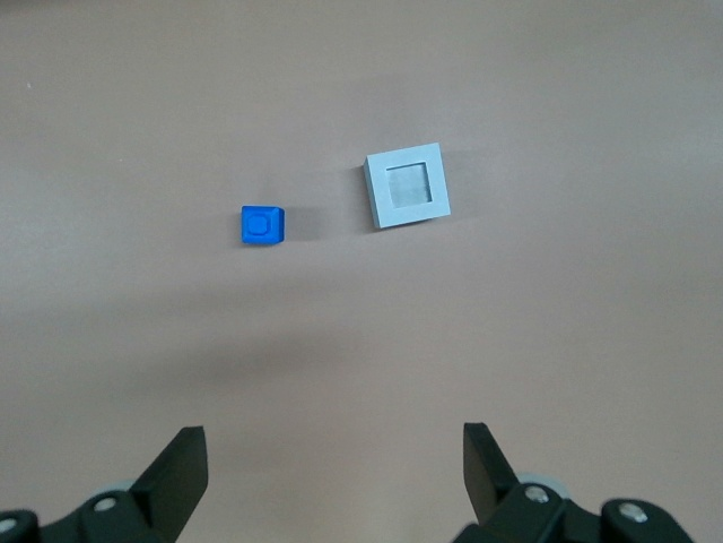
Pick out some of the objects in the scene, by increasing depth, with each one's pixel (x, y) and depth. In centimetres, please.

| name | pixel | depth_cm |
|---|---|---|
| small blue cube | [259, 224] | 53.2 |
| light blue square block | [406, 184] | 54.2 |

